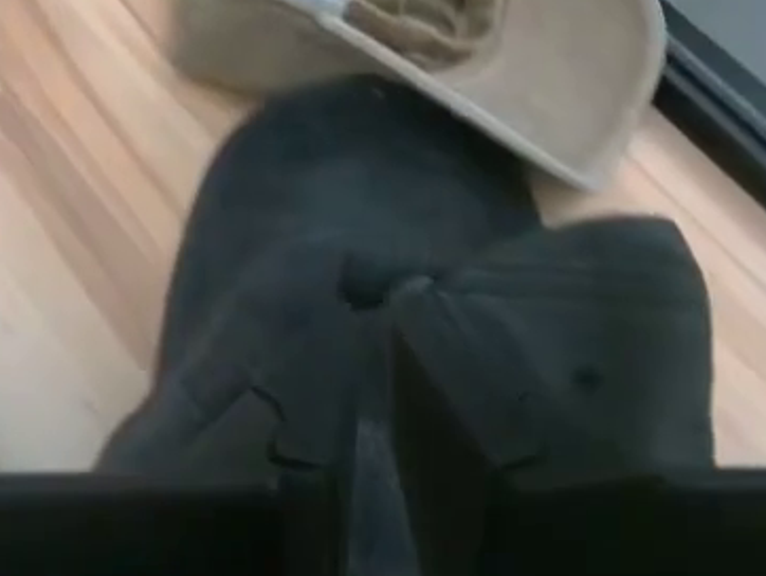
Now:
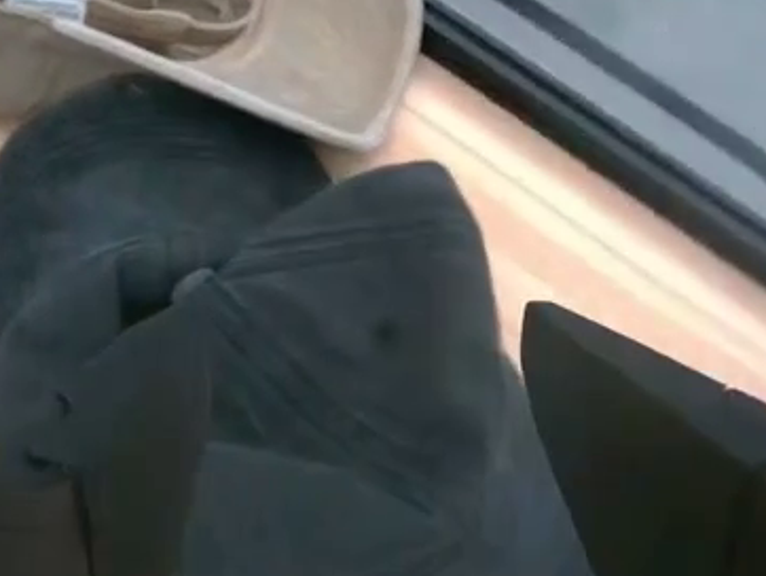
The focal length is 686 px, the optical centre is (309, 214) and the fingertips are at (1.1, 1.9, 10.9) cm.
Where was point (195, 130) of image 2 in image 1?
[422, 139]
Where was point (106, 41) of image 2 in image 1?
[366, 42]
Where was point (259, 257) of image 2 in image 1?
[481, 278]
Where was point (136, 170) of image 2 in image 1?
[364, 167]
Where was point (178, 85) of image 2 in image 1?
[418, 94]
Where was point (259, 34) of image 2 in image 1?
[493, 57]
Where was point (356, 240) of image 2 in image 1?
[575, 280]
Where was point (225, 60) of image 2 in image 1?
[459, 76]
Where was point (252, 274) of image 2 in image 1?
[473, 293]
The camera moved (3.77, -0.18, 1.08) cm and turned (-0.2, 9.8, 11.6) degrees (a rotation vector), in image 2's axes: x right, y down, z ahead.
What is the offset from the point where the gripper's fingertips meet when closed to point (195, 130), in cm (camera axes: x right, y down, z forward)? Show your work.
In image 1: (422, 139)
Lens distortion: small
With the camera's turn undone = (422, 139) rotated by (0.2, -9.8, -11.6) degrees = (287, 128)
Shift in x = 287 − 195 = 92 px
Pixels from centre = 287 − 309 = -22 px
Depth = (focal length × move right − pixels from centre × move ahead) ÷ shift = (686 × 3.77 − (-22) × 1.08) ÷ 92 = (2586.22 − (-23.76)) ÷ 92 = 2609.98 ÷ 92 = 28.4 cm
Right of the camera = (x − centre x) × depth ÷ focal length = (195 − 309) × 28.4 ÷ 686 = -4.7 cm
Down from the camera = (y − centre y) × depth ÷ focal length = (130 − 214) × 28.4 ÷ 686 = -3.5 cm
Offset = (right, down, depth) − fingertips = (-4.7, -3.5, 28.4) − (1.1, 1.9, 10.9) = (-5.8, -5.4, 17.5) cm
Is that point where the fingertips would close? no
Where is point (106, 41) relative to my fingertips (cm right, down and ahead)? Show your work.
In image 1: (366, 42)
Lens distortion: small
With the camera's turn undone = (366, 42) rotated by (0.2, -9.8, -11.6) degrees = (213, 43)
Shift in x = 213 − 106 = 107 px
Pixels from centre = 213 − 309 = -96 px
Depth = (focal length × move right − pixels from centre × move ahead) ÷ shift = (686 × 3.77 − (-96) × 1.08) ÷ 107 = (2586.22 − (-103.68)) ÷ 107 = 2689.9 ÷ 107 = 25.1 cm
Right of the camera = (x − centre x) × depth ÷ focal length = (106 − 309) × 25.1 ÷ 686 = -7.4 cm
Down from the camera = (y − centre y) × depth ÷ focal length = (41 − 214) × 25.1 ÷ 686 = -6.3 cm
Offset = (right, down, depth) − fingertips = (-7.4, -6.3, 25.1) − (1.1, 1.9, 10.9) = (-8.5, -8.2, 14.2) cm
Is that point where the fingertips would close? no
